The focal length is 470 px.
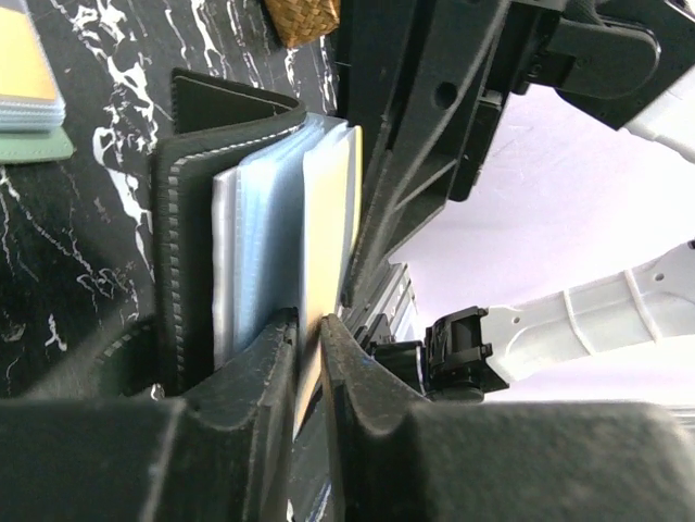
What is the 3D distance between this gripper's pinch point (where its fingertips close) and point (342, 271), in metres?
0.024

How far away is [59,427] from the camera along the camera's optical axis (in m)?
0.031

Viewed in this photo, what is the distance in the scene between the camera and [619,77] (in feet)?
0.758

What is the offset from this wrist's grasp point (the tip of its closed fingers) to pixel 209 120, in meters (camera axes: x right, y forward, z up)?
(-0.034, 0.007, 0.067)

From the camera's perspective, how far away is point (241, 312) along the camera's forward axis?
0.115 metres

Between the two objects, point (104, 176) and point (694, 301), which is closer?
point (104, 176)

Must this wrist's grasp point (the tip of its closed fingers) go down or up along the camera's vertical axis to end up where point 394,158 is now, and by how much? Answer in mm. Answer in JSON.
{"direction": "up", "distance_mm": 56}

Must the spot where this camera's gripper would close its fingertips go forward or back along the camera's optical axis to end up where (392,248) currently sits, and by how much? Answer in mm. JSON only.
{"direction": "forward", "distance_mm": 49}

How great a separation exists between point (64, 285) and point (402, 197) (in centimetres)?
14.8

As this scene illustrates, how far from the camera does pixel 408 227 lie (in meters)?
0.206

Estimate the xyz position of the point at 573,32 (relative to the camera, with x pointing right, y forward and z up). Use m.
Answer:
(0.102, 0.218, 0.103)

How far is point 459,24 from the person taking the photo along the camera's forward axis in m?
0.158

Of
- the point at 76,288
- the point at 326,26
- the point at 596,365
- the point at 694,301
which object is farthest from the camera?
the point at 596,365

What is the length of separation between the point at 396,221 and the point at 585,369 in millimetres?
711

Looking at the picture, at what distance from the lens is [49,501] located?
0.029 meters

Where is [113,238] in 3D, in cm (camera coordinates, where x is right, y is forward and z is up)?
(-11.6, 22.4, 1.1)

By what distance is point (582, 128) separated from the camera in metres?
0.669

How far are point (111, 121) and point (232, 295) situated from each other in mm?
175

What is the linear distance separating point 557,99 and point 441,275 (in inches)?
12.26

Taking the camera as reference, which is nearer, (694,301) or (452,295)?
(694,301)

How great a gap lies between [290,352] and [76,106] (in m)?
0.184

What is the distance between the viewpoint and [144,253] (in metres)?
0.243

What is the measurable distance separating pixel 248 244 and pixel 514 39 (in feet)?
0.470

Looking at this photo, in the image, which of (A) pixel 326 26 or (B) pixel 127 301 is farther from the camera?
(A) pixel 326 26

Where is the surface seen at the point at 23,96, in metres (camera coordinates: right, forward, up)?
(-0.124, 0.170, 0.063)

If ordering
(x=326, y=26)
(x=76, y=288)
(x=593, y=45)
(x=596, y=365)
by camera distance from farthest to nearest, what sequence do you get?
(x=596, y=365), (x=326, y=26), (x=593, y=45), (x=76, y=288)

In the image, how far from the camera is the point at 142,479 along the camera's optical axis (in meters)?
0.039
